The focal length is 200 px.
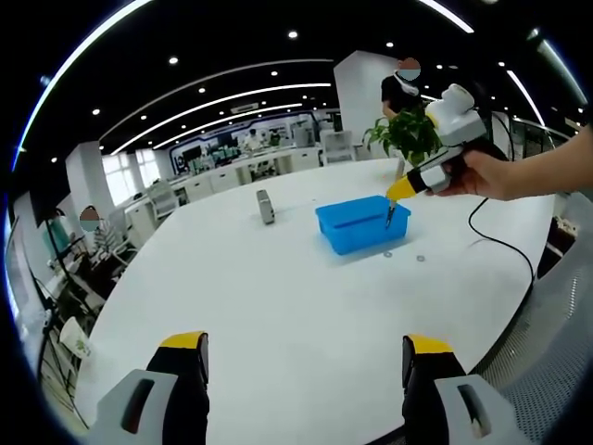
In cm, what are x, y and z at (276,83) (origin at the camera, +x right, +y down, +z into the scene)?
(-74.0, -375.4, 350.6)

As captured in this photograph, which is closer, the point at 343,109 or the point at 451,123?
the point at 451,123

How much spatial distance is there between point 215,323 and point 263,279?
110mm

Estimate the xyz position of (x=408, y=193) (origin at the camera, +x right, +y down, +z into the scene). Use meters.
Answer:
(0.136, -0.065, 0.234)

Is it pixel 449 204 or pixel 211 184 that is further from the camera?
pixel 211 184

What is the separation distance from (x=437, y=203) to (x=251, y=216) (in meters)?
0.565

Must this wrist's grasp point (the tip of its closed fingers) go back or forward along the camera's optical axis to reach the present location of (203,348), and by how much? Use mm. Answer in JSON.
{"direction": "back", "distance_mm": 32}

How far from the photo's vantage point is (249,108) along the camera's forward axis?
167.63 inches

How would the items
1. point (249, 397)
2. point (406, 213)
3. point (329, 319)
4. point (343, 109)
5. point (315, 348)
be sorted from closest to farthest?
1. point (249, 397)
2. point (315, 348)
3. point (329, 319)
4. point (406, 213)
5. point (343, 109)

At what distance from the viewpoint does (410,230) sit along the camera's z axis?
14.83 inches

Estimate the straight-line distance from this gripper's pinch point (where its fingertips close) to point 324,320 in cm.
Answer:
12.5

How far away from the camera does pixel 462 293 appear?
8.32 inches

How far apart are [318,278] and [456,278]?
0.225m

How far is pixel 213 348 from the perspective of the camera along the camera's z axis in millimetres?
207

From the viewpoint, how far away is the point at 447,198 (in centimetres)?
49.3

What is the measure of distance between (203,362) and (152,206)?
10.641 feet

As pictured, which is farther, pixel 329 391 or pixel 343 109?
pixel 343 109

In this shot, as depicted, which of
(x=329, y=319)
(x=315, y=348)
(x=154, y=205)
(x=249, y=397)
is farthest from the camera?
(x=154, y=205)

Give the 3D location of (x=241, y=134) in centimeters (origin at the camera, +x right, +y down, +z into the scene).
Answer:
(-183.2, -294.6, 461.5)

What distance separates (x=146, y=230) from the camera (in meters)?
2.256

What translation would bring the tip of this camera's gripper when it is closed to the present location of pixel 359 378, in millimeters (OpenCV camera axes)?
(49, 80, 42)

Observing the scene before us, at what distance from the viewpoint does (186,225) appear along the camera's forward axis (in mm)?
637

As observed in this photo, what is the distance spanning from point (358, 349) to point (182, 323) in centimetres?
26.3

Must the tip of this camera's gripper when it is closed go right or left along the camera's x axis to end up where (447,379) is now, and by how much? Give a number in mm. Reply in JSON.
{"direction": "right", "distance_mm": 53}

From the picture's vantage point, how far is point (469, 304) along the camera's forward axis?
0.191 metres

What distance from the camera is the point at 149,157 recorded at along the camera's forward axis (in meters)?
4.126

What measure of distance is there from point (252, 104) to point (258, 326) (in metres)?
5.718
